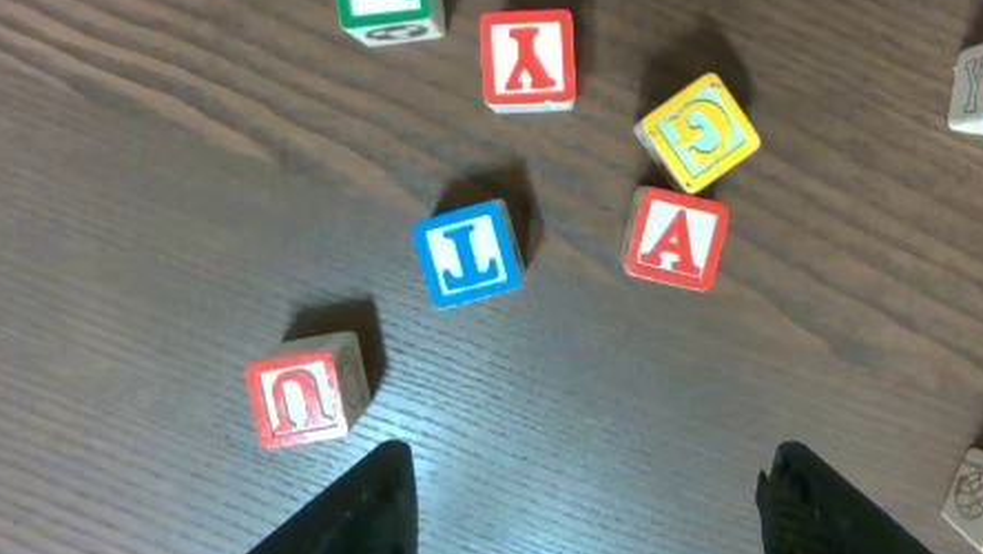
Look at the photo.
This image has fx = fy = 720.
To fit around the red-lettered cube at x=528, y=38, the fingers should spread 30 millimetres.
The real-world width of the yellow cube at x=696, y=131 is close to 31 millimetres.
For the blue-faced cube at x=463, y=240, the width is 31 millimetres.
